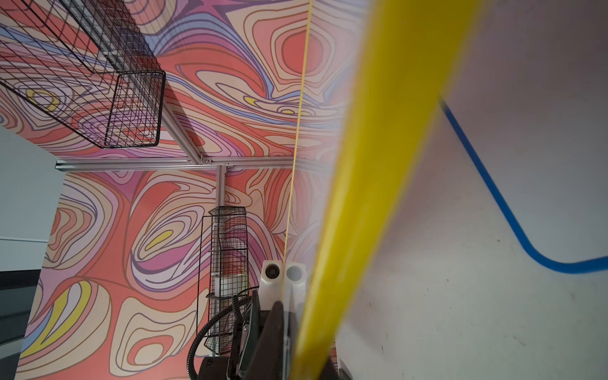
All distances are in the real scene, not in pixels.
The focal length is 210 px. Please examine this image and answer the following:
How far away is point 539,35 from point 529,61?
0.014m

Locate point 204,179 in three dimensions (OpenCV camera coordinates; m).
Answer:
(-0.342, -0.037, 0.816)

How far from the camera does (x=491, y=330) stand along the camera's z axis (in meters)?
0.181

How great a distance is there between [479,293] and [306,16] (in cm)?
43.2

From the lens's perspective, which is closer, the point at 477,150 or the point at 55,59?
the point at 477,150

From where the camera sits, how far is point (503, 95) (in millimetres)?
166

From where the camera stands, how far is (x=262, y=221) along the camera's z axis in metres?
0.792

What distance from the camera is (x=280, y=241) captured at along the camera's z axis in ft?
2.550

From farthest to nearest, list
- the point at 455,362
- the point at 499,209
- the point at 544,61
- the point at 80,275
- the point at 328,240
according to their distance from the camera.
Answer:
the point at 80,275, the point at 455,362, the point at 499,209, the point at 544,61, the point at 328,240

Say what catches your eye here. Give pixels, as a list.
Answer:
- board (378, 164)

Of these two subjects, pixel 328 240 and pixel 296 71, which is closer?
pixel 328 240

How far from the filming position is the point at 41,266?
0.684 m

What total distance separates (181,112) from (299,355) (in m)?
0.664

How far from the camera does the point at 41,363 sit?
609 millimetres

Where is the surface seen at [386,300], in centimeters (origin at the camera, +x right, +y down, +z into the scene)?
(15.1, 16.9, 34.7)

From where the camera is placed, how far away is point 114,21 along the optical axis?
0.349 meters

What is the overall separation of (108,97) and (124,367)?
0.703 metres

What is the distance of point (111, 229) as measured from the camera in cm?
73.5
